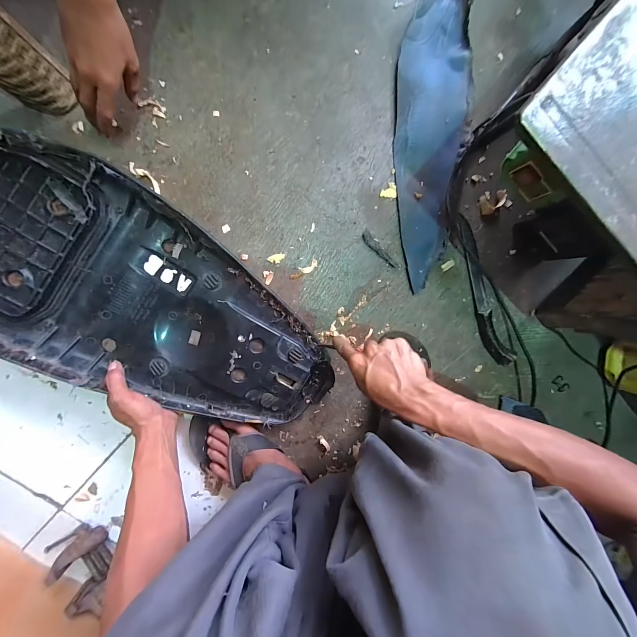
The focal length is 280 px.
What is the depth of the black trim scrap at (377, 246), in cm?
51.1
